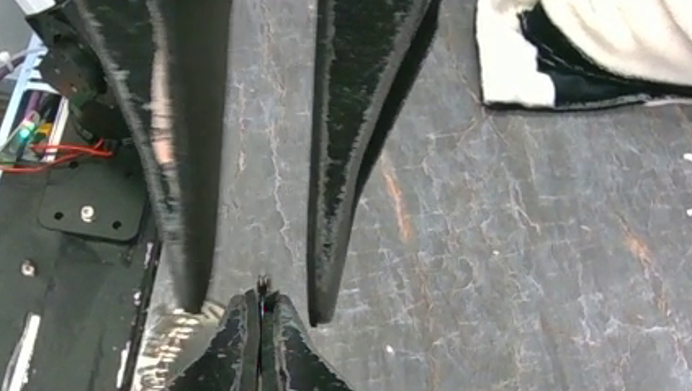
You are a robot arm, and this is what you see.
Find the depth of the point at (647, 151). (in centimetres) 56.8cm
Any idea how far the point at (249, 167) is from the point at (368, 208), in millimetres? 90mm
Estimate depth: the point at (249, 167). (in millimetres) 506mm
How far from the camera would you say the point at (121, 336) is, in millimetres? 436mm
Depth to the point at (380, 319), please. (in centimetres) 47.2cm
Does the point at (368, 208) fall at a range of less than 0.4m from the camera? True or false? False
